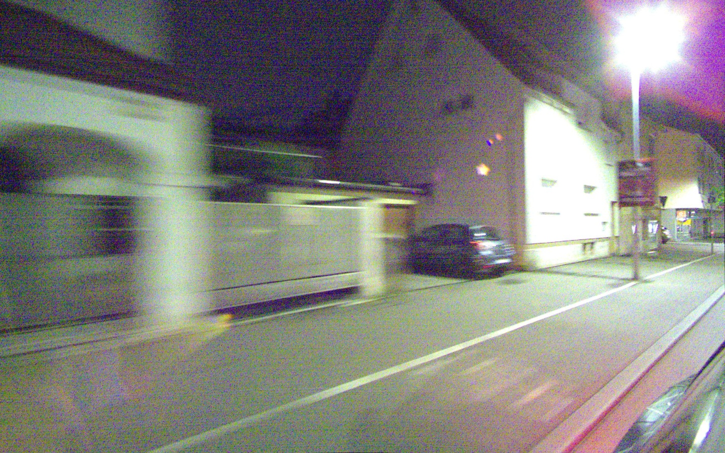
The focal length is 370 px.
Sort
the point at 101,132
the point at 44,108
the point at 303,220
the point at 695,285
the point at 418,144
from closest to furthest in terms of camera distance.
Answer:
the point at 44,108, the point at 101,132, the point at 303,220, the point at 695,285, the point at 418,144

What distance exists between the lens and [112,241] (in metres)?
4.57

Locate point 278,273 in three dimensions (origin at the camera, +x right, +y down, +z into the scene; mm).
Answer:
(-1261, 782, 5996)

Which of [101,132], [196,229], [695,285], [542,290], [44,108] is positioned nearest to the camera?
[44,108]

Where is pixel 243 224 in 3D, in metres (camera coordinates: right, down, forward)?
(-1.71, 0.03, 5.59)

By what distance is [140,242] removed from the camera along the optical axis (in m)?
4.78

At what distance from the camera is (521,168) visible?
11800 mm

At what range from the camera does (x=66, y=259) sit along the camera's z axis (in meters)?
4.28

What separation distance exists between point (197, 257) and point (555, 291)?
718 centimetres

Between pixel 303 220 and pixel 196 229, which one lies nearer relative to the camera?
pixel 196 229

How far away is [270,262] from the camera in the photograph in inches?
232

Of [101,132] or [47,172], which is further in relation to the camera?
[47,172]

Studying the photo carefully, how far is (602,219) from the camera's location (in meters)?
15.7

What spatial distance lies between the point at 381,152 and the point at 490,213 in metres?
5.89

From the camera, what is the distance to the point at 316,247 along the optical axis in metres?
6.54

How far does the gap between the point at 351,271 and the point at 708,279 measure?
9381mm

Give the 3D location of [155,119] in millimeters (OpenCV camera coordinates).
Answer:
(-2557, -1251, 4749)

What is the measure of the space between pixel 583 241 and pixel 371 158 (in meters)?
9.24

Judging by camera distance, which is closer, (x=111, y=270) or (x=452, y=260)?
(x=111, y=270)

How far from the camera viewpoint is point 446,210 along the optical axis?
45.8 ft

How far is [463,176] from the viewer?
44.0 ft

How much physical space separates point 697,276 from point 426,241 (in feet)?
24.1

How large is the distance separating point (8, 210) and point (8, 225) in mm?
159
